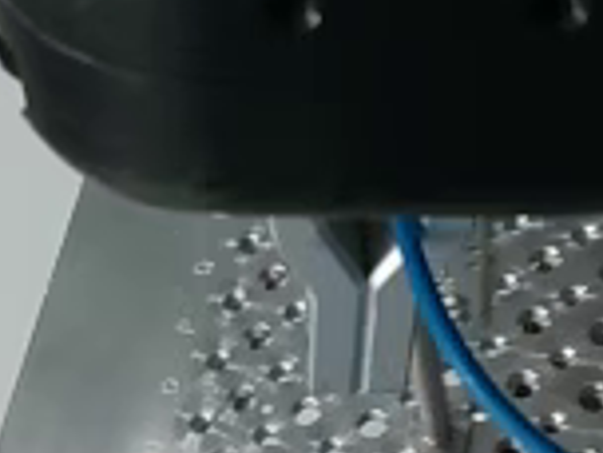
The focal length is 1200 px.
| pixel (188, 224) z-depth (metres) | 0.39 |
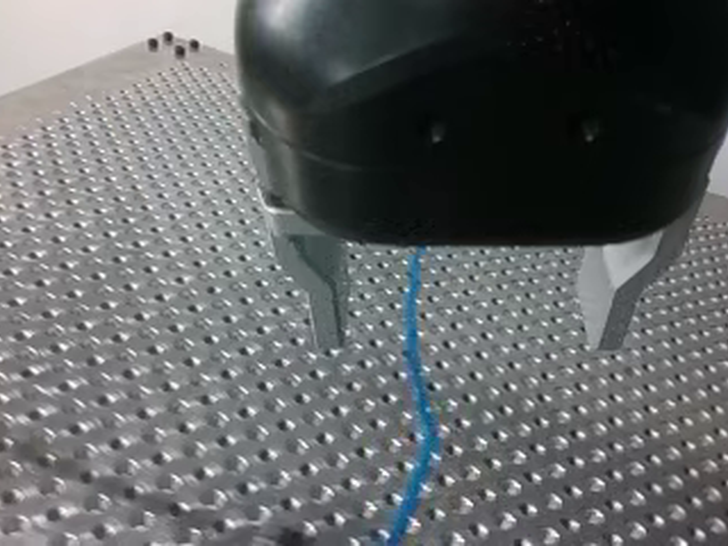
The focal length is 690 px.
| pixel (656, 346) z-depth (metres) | 0.44 |
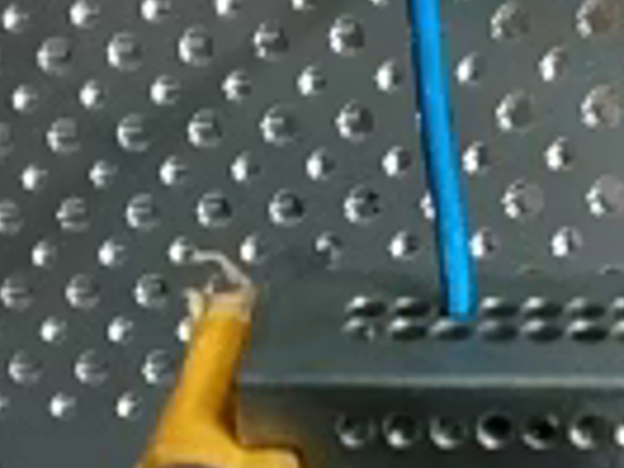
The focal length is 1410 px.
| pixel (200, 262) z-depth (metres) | 0.36 |
